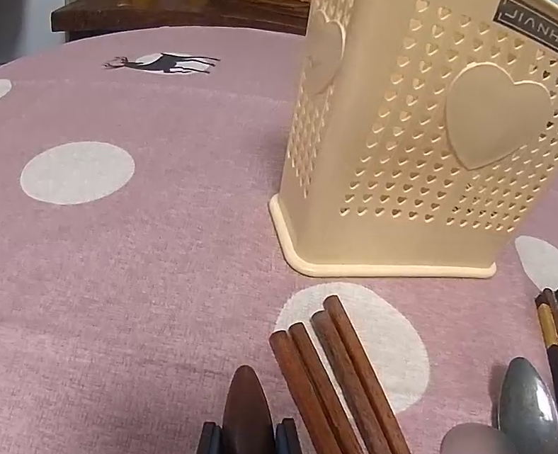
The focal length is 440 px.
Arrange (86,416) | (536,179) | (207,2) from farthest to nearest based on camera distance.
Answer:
(207,2) > (536,179) > (86,416)

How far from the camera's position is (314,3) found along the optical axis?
173 mm

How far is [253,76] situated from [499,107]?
286mm

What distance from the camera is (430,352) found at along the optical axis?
186 millimetres

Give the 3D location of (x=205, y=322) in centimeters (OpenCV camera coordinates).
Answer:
(-3.0, 3.9, 17.4)

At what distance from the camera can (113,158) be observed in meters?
0.256

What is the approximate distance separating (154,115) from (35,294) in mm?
180

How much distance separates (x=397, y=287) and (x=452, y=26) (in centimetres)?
13.0

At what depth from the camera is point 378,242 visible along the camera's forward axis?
0.205 m

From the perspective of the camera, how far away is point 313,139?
0.600 ft

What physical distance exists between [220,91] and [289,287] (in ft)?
0.738

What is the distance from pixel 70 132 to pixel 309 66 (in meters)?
0.180

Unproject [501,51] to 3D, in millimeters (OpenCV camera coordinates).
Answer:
(83, -71, 140)

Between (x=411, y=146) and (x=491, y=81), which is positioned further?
(x=411, y=146)

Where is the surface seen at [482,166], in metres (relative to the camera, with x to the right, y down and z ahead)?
(0.091, -0.031, 0.181)

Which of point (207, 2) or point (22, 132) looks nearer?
point (22, 132)

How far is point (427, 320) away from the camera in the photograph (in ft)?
0.660

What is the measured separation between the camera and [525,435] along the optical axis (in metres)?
0.150

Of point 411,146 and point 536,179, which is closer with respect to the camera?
point 411,146

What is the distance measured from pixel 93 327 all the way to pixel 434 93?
0.161 m

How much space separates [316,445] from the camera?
0.139 meters

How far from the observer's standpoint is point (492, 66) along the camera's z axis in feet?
0.473

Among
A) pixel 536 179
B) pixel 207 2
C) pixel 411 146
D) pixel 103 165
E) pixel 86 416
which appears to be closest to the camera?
pixel 86 416
